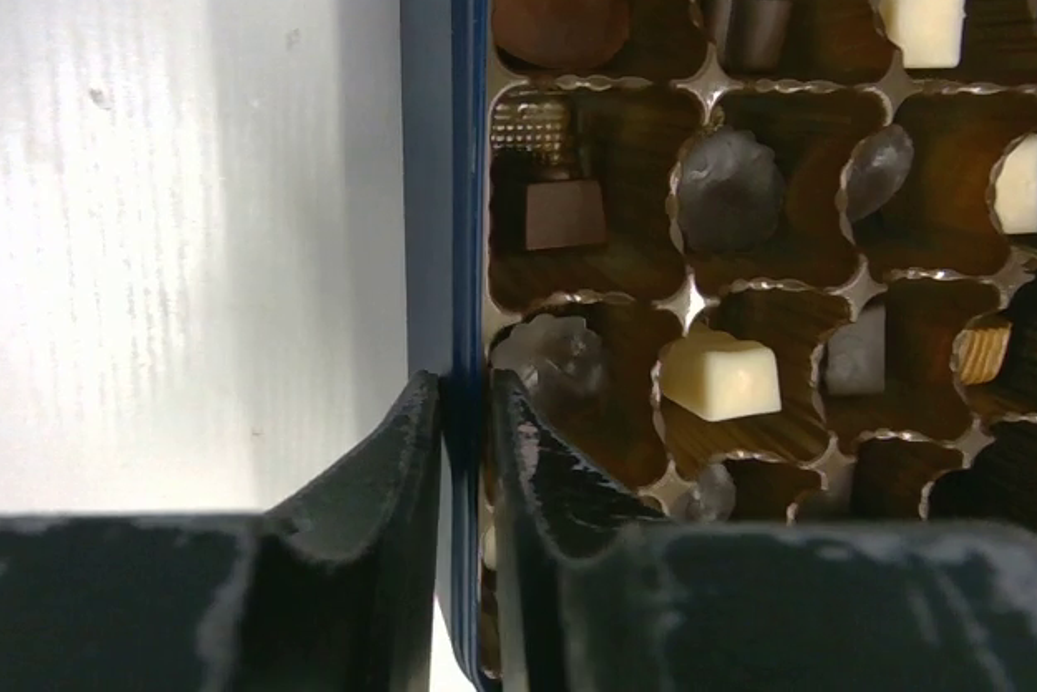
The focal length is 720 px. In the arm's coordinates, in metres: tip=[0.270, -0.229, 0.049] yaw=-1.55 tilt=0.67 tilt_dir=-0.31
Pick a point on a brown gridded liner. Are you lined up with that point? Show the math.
Brown gridded liner: at (936, 450)
Where the gripper would land, going straight down: (466, 386)
Error right in the image: about 0.125 m
Error up in the image: about -0.031 m
Image right, in the arm's axes = (cos(yaw), sin(yaw)) = (cos(-1.55), sin(-1.55)) = (0.021, -1.000)
Image up, in the arm's axes = (-sin(yaw), cos(yaw)) = (1.000, 0.021)
Move = error right * image right + error up * image up = 0.125 * (0.021, -1.000) + (-0.031) * (1.000, 0.021) = (-0.028, -0.126) m
New position = tip + move = (0.270, -0.229) + (-0.028, -0.126) = (0.242, -0.355) m
Distance to move = sqrt((-0.028)^2 + (-0.126)^2) = 0.129 m
Lined up (within 0.02 m)? 0.129 >= 0.02, so no
